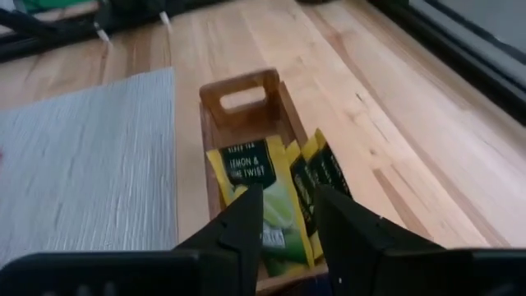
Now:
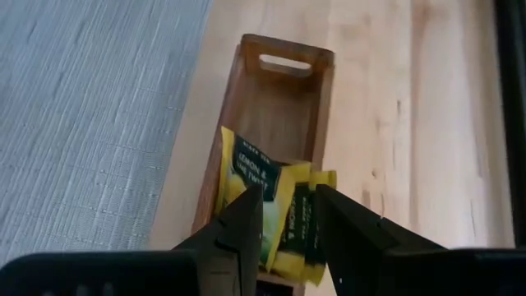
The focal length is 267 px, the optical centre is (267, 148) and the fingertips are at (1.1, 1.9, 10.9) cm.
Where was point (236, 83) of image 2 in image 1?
[209, 128]
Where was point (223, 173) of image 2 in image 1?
[225, 195]
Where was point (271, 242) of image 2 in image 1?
[297, 228]
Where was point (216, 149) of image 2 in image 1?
[211, 180]
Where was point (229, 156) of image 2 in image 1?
[224, 176]
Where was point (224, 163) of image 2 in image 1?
[223, 186]
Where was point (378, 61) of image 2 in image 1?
[322, 79]
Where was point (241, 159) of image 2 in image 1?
[233, 166]
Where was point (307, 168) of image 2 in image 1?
[295, 146]
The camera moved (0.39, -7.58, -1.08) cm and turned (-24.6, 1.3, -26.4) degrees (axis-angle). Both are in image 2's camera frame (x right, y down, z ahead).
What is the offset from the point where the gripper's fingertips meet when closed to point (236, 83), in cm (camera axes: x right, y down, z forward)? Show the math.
Match in image 1: (209, 128)
Lens distortion: small
Without the rotation = (209, 128) rotated by (24.6, -1.3, 26.4) degrees = (240, -27)
Shift in y = -27 − 83 = -110 px
Pixels from centre = -27 − 148 = -175 px
Depth = (focal length × move down − pixels from centre × move ahead) / shift = (267 × (-7.58) − (-175) × (-1.08)) / (-110) = (-2023.86 − 189) / (-110) = -2212.86 / (-110) = 20.1 cm
Right of the camera = (x − centre x) × depth / focal length = (236 − 267) × 20.1 / 267 = -2.3 cm
Down from the camera = (y − centre y) × depth / focal length = (83 − 148) × 20.1 / 267 = -4.9 cm
Offset = (right, down, depth) − fingertips = (-2.3, -4.9, 20.1) − (1.1, 1.9, 10.9) = (-3.4, -6.8, 9.2) cm
If I closed now, would that point be between the fingertips? no
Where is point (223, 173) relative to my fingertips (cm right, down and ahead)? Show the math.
Match in image 1: (225, 195)
Lens distortion: small
Without the rotation = (225, 195) rotated by (24.6, -1.3, 26.4) degrees = (227, 56)
Shift in y = 56 − 173 = -117 px
Pixels from centre = 56 − 148 = -92 px
Depth = (focal length × move down − pixels from centre × move ahead) / shift = (267 × (-7.58) − (-92) × (-1.08)) / (-117) = (-2023.86 − 99.36) / (-117) = -2123.22 / (-117) = 18.1 cm
Right of the camera = (x − centre x) × depth / focal length = (223 − 267) × 18.1 / 267 = -3.0 cm
Down from the camera = (y − centre y) × depth / focal length = (173 − 148) × 18.1 / 267 = 1.7 cm
Offset = (right, down, depth) − fingertips = (-3.0, 1.7, 18.1) − (1.1, 1.9, 10.9) = (-4.1, -0.2, 7.2) cm
If I closed now, would that point be between the fingertips? no
